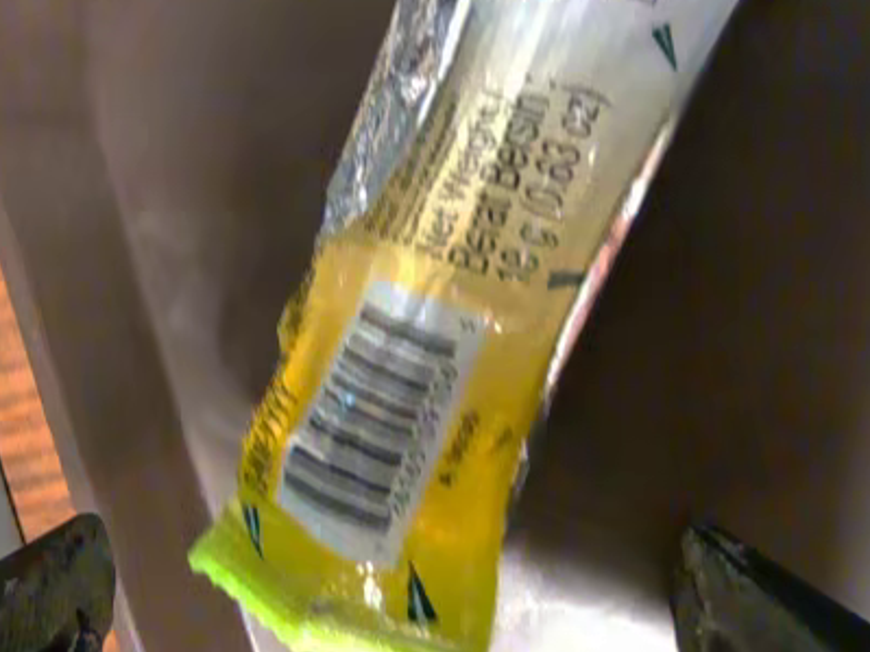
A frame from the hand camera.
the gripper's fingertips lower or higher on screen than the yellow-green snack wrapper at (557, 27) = lower
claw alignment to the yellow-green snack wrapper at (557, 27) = 1.9 centimetres right, 6.8 centimetres up
